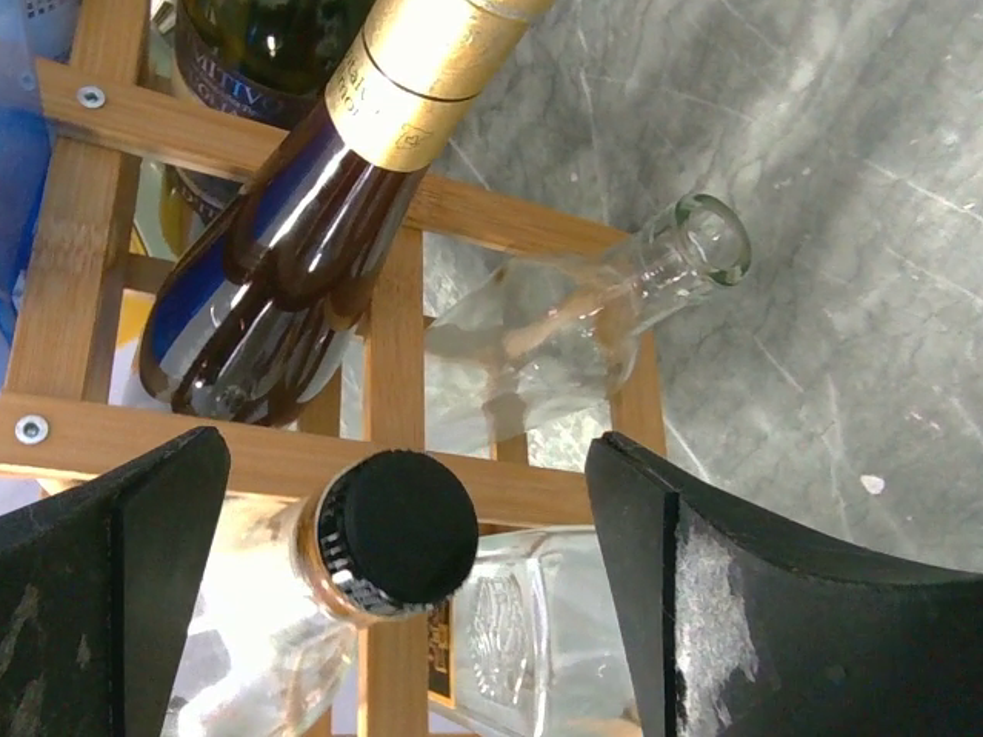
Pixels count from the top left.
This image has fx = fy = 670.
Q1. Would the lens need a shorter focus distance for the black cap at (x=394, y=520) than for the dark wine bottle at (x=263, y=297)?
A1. yes

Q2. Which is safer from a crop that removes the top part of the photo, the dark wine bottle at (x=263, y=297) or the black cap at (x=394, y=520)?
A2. the black cap

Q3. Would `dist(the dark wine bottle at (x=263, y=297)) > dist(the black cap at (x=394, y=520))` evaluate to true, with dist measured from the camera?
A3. yes

